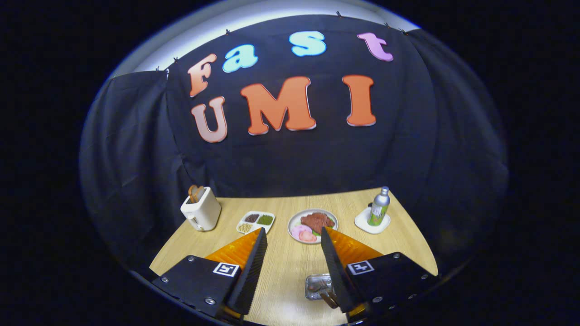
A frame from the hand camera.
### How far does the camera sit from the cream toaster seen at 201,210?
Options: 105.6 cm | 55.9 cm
55.9 cm

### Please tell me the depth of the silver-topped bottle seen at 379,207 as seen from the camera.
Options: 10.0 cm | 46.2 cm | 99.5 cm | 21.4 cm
46.2 cm

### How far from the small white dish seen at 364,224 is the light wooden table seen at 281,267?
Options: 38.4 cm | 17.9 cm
38.4 cm

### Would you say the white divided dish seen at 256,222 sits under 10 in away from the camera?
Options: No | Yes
No

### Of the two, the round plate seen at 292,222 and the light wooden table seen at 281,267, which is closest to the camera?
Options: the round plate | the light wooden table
the light wooden table

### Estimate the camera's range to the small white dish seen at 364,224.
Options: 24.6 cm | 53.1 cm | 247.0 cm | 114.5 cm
53.1 cm

